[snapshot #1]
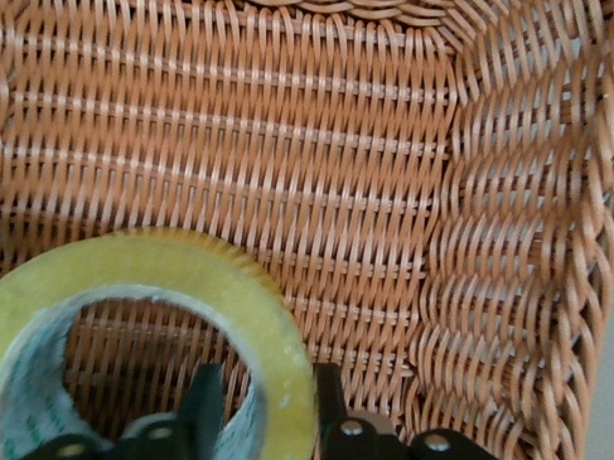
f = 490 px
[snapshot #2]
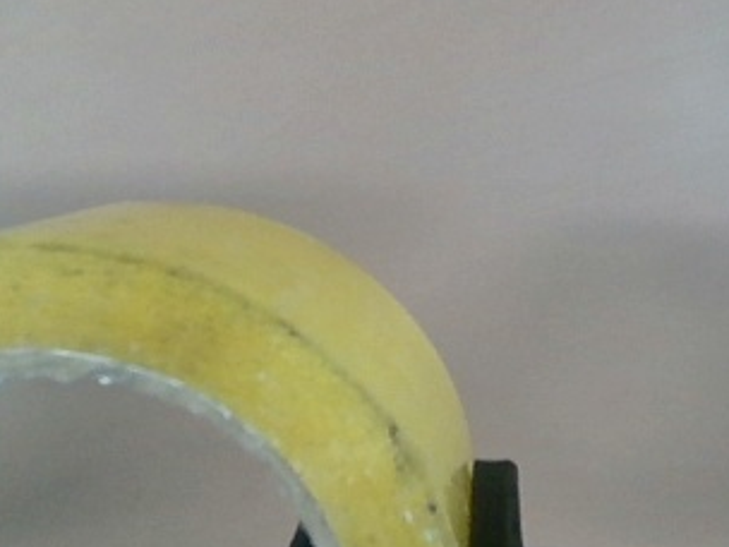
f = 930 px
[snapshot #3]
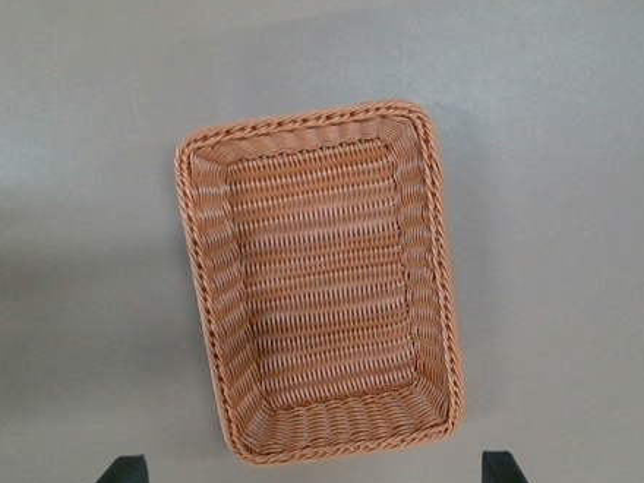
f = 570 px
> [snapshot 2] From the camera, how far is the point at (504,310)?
around 34.1 cm
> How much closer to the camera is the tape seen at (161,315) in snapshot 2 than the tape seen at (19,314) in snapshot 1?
3.1 cm
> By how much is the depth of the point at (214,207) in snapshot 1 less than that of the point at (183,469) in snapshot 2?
16.4 cm
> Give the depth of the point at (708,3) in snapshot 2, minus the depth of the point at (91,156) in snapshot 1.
12.6 cm
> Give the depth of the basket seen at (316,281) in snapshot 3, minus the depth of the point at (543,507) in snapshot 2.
25.3 cm
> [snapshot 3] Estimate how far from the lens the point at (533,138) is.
around 57.2 cm
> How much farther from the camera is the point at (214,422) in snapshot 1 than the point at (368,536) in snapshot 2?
3.4 cm
